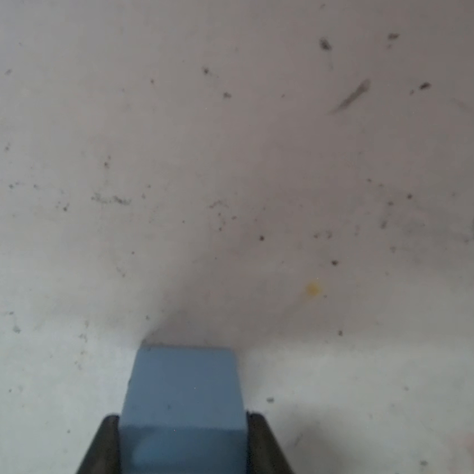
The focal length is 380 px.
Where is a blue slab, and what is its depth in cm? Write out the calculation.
Position in the image: (181, 417)
Opposite edges: (120, 441), (246, 441)
Apparent size = 246 - 120 = 126 px
Physical size ≈ 2.8 cm
Depth = focal length × physical size / apparent size = 380 × 2.8 / 126 = 8.4 cm
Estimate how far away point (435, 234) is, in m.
0.10
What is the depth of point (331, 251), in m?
0.11
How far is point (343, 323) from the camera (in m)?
0.11
